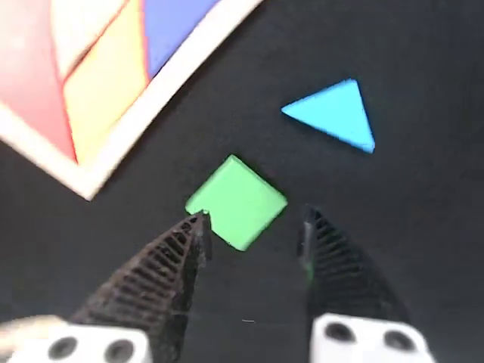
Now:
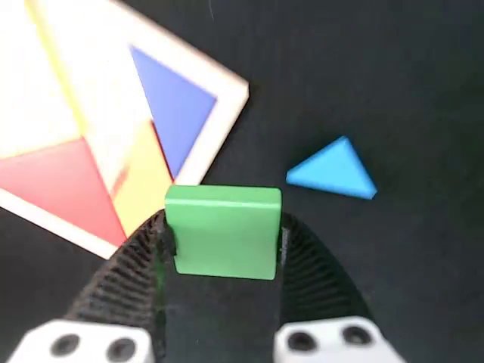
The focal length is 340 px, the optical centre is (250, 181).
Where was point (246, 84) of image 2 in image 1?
out of view
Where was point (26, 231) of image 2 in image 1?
out of view
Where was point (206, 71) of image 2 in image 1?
out of view
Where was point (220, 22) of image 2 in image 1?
out of view
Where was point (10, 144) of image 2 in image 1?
out of view
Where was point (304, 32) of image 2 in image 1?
out of view
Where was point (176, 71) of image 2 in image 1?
out of view
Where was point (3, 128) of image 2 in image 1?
out of view
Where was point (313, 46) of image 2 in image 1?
out of view
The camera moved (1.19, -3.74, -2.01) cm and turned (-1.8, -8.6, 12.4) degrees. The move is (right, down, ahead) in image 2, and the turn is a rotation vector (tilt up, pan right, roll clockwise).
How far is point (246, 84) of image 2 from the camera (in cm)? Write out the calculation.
Match in image 1: out of view, so can't triangulate
Estimated depth ≈ 15.8 cm
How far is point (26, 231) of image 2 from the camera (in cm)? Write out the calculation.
Match in image 1: out of view, so can't triangulate
Estimated depth ≈ 19.1 cm
